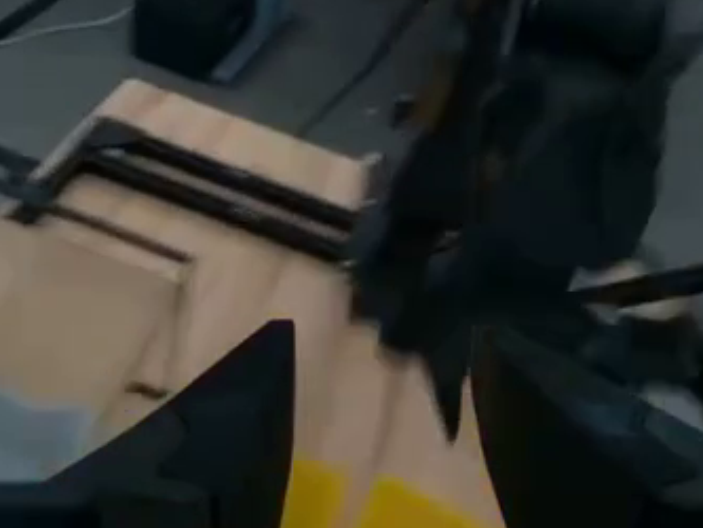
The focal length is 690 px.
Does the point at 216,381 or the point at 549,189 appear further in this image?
the point at 549,189

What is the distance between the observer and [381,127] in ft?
8.145

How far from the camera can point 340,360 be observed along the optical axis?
0.663 m

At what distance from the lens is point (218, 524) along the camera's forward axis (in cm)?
5.8

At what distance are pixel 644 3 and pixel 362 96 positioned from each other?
234.0 cm

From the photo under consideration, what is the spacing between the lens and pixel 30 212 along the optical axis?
0.675 metres

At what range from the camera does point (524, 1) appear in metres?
0.314

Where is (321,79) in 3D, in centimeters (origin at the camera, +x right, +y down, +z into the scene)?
(-11.4, -70.7, 258.8)

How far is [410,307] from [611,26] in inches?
7.04

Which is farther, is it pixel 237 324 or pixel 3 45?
pixel 3 45

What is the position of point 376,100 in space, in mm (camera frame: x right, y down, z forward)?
(96, -626, 2596)

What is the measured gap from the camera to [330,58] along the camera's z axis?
271.2 cm

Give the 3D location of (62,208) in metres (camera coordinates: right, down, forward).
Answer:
(-0.297, -0.058, 0.690)

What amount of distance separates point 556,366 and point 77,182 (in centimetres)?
72.3

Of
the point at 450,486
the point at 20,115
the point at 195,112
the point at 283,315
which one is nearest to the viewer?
the point at 450,486

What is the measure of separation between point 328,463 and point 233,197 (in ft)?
1.055

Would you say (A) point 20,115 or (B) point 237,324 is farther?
(A) point 20,115

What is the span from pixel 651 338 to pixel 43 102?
88.92 inches

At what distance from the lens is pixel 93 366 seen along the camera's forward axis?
1.391ft

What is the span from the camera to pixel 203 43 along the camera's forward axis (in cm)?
232.5

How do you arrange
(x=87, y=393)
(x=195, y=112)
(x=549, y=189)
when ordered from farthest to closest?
(x=195, y=112)
(x=87, y=393)
(x=549, y=189)

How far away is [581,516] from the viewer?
73mm

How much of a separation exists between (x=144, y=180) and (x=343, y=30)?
2.326 metres
